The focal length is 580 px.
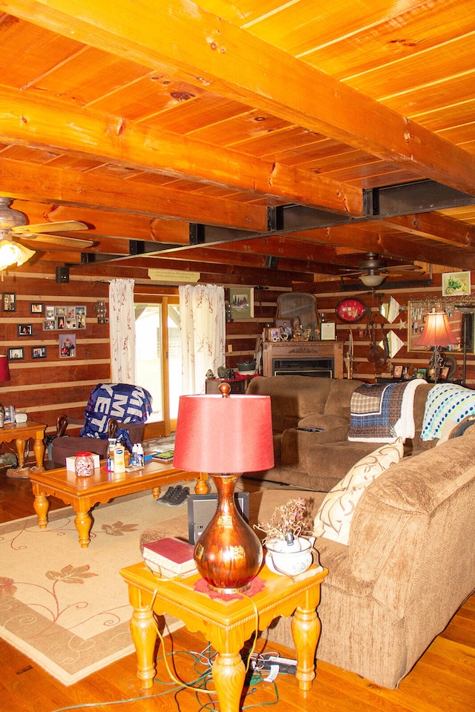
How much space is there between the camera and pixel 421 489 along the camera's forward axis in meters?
2.37

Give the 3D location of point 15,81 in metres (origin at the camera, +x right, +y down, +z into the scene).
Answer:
(-0.87, -1.08, 2.28)

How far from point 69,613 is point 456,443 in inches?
90.4

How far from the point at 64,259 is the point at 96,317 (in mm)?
1194

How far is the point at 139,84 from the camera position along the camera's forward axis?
228 centimetres

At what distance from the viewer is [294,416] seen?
5.98m

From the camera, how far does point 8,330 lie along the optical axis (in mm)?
6547

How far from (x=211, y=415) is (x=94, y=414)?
4489mm

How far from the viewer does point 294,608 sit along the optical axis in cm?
239

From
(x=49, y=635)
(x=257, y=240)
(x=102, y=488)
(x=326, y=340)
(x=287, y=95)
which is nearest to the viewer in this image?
(x=287, y=95)

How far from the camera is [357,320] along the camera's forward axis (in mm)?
8984

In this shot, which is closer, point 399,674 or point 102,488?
point 399,674

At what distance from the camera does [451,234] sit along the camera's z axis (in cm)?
527

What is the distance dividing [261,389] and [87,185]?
3345 mm

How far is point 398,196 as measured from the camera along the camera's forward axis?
3.82 m

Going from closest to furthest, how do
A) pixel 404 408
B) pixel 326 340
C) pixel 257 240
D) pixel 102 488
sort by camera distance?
pixel 102 488 → pixel 404 408 → pixel 257 240 → pixel 326 340

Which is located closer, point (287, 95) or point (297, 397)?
point (287, 95)

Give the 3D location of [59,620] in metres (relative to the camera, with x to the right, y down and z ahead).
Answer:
(-0.97, 1.43, 3.15)

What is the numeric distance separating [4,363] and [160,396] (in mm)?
2772

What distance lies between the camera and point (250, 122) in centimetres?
270

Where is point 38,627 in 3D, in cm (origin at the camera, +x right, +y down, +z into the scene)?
(-105, 143, 306)

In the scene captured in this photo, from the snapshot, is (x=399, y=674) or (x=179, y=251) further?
(x=179, y=251)

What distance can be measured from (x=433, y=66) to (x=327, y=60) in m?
0.40
